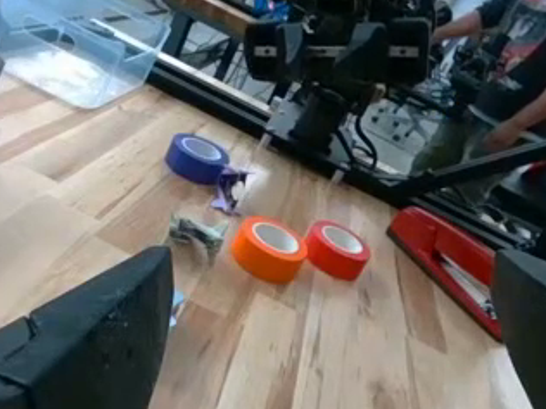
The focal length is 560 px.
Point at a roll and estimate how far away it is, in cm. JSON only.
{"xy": [266, 249], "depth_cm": 45.6}
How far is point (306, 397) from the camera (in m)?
0.36
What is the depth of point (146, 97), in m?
0.71
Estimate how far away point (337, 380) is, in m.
0.39
